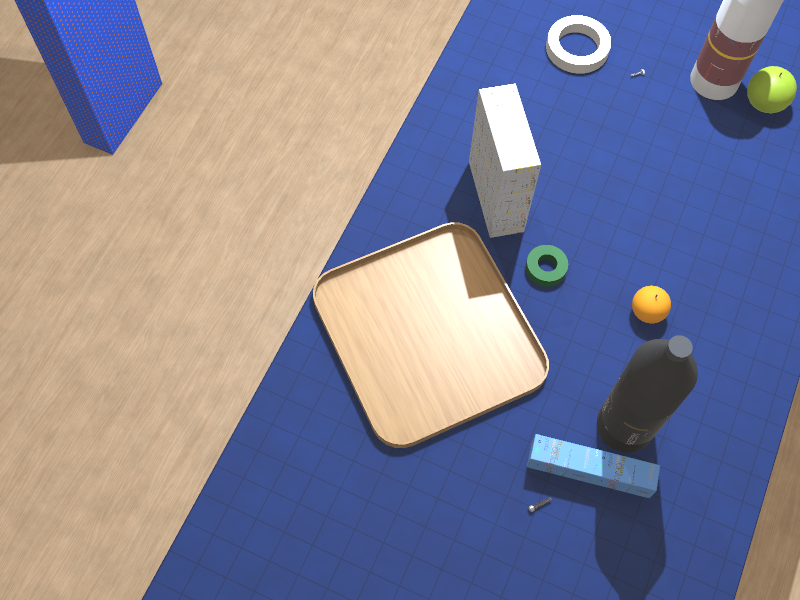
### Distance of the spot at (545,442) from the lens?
1.44 m

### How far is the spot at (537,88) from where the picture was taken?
1.77 m

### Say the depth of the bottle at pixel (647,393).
1.27 m

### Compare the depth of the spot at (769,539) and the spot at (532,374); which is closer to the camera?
the spot at (532,374)

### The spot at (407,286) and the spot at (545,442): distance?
0.34 m

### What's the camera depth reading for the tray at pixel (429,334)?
1.56 m

